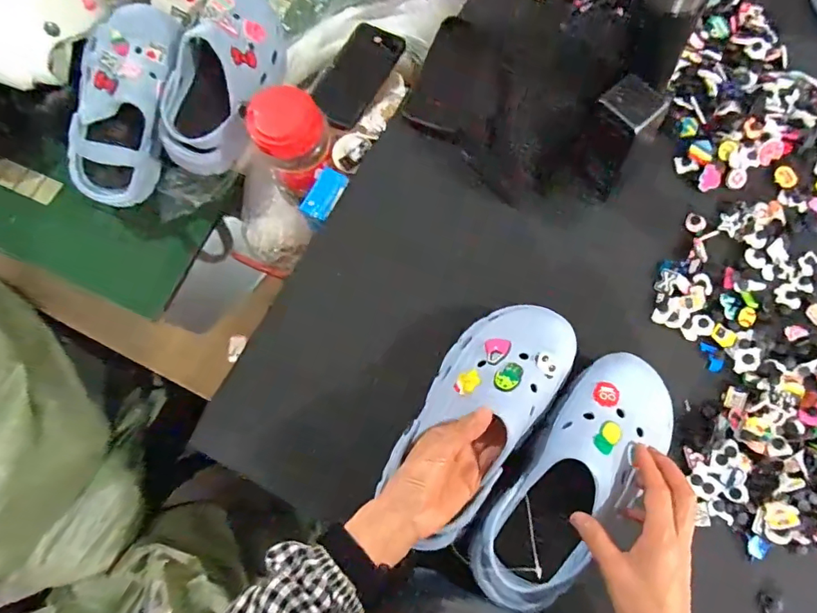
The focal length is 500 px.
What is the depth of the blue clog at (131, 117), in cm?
64.5
